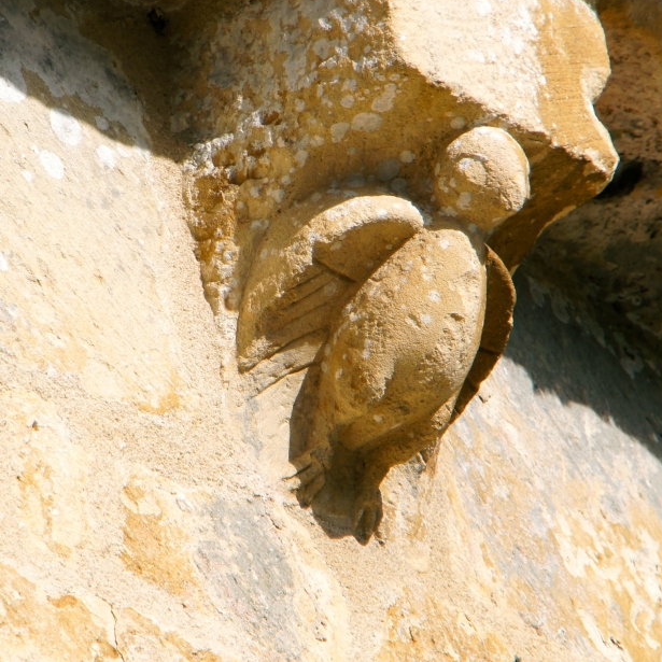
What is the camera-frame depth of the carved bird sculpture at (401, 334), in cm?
682.9
